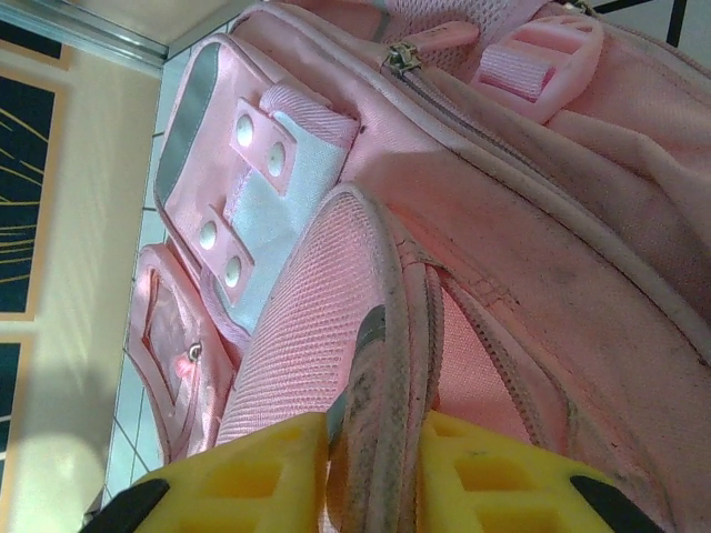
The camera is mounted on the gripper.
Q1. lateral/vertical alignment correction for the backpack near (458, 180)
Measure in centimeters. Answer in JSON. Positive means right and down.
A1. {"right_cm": 2.9, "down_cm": -3.8}

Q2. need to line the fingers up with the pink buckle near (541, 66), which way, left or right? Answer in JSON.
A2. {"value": "right"}

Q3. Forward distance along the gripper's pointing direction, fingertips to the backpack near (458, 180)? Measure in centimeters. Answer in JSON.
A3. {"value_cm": 6.2}

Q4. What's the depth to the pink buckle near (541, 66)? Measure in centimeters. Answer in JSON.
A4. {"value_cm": 14.1}

